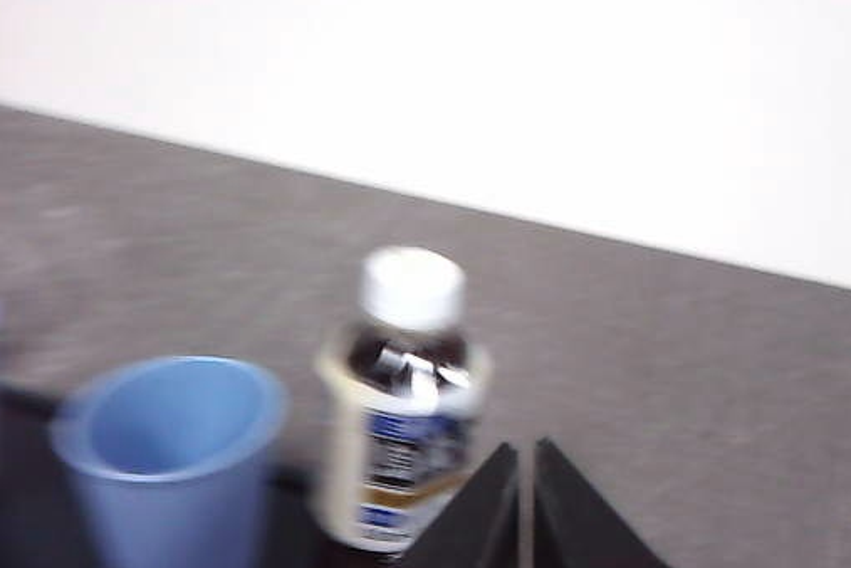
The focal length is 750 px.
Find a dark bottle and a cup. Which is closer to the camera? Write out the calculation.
Dark bottle: pixel (407, 399), depth ≈ 26.4 cm
Cup: pixel (173, 481), depth ≈ 29.6 cm
Depths: 26.4 < 29.6
Answer: dark bottle
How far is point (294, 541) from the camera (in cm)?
40.3
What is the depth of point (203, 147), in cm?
83.6
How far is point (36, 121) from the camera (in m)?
0.826
